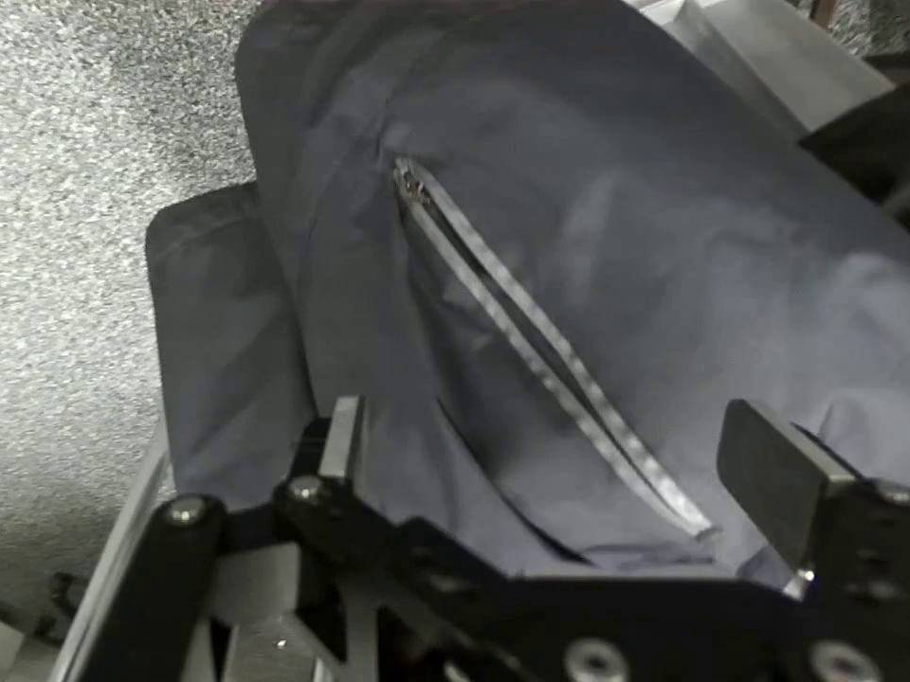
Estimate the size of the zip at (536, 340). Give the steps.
Actual span ≈ 18.5 cm
Endpoints: (396, 161), (689, 535)
Span in pixels = sqrt((689 - 396)^2 + (535 - 161)^2) = 475 px
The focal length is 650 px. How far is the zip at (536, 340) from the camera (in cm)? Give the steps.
Depth = focal length * actual span / span in pixels = 650 * 18.5 / 475 = 25.3 cm
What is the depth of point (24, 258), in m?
1.126
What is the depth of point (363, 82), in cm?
27.1
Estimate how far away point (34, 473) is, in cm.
157.4
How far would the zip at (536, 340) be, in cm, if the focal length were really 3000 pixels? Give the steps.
Depth = focal length * actual span / span in pixels = 3000 * 18.5 / 475 = 116.8 cm
